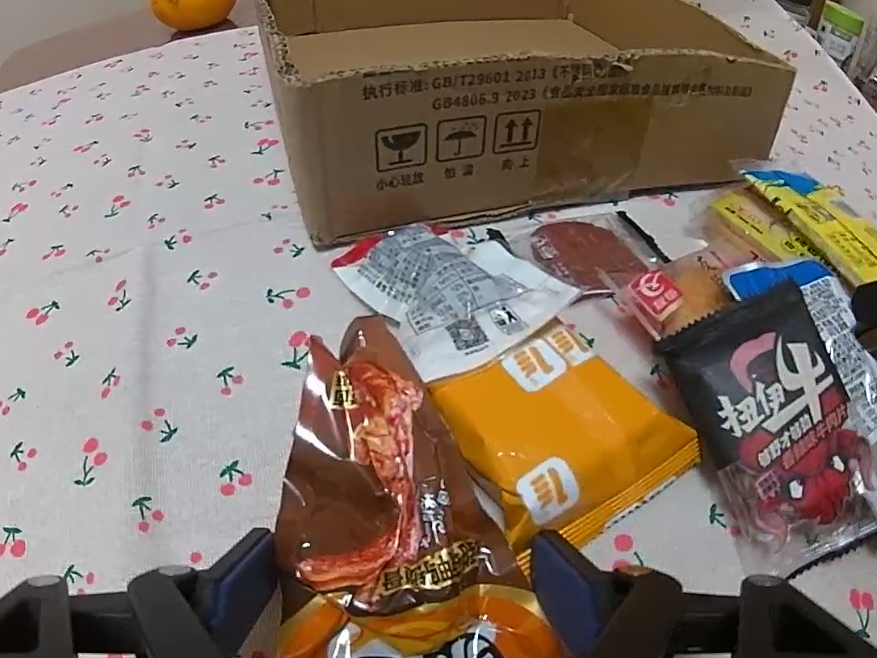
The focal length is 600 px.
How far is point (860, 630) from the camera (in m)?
0.143
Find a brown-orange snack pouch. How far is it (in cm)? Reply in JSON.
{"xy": [411, 605], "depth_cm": 13.4}
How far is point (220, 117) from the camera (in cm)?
32.1
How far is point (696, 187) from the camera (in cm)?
27.9
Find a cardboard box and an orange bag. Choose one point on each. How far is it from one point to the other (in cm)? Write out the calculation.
Cardboard box: pixel (438, 83), depth: about 19.3 cm
Orange bag: pixel (559, 436), depth: about 15.8 cm
Offset in the image plane: about 12.6 cm
Depth offset = 19.3 - 15.8 = 3.5 cm
Straight-line distance = sqrt(offset in the image plane^2 + depth offset^2) = sqrt(12.6^2 + 3.5^2) = 13.1 cm
